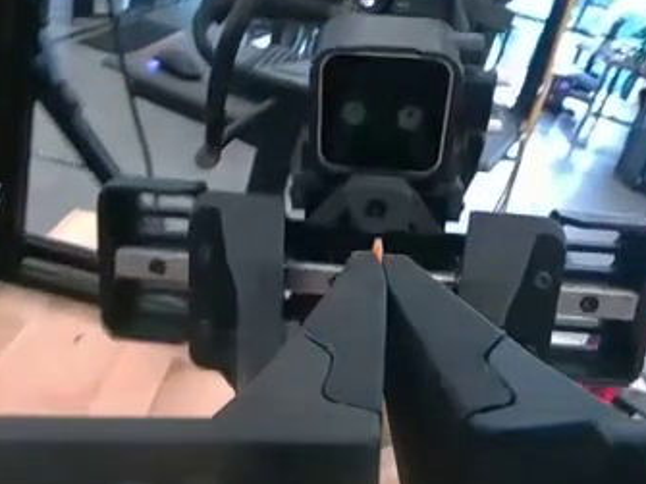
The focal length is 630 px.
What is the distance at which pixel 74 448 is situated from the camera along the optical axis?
3.4 cm

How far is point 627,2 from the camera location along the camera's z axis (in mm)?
4696

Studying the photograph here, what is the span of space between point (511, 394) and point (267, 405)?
0.02m

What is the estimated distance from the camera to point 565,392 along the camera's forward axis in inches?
2.49

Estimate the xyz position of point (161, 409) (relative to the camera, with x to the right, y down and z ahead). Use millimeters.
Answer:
(-138, 143, 543)

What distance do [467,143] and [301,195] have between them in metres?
0.06

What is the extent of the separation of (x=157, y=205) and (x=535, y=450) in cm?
18.2

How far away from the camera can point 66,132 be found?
56.3 centimetres

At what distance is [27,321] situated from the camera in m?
0.59

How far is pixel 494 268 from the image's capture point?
180 millimetres

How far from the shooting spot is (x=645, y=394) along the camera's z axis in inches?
28.62

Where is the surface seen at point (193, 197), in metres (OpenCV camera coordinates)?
(-0.042, -0.015, 0.204)

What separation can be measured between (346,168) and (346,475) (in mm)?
184

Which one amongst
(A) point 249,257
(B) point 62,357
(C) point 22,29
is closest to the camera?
(A) point 249,257

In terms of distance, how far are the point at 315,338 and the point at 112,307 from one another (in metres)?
0.16

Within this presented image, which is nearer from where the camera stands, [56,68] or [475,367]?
[475,367]

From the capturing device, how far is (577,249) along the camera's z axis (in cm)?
19.7

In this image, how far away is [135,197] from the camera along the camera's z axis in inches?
8.17

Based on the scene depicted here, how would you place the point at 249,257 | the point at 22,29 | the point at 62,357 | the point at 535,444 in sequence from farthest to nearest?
the point at 62,357 > the point at 22,29 > the point at 249,257 > the point at 535,444

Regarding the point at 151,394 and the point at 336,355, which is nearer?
the point at 336,355

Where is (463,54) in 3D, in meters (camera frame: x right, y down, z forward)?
(0.046, -0.061, 0.202)

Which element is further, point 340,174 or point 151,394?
point 151,394

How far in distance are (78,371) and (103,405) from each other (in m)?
0.05
